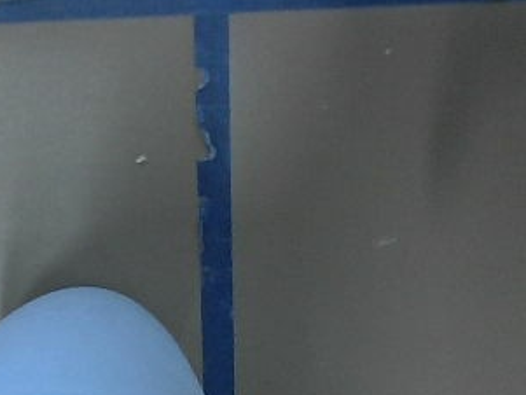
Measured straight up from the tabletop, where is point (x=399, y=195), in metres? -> 0.000
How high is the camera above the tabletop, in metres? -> 0.235
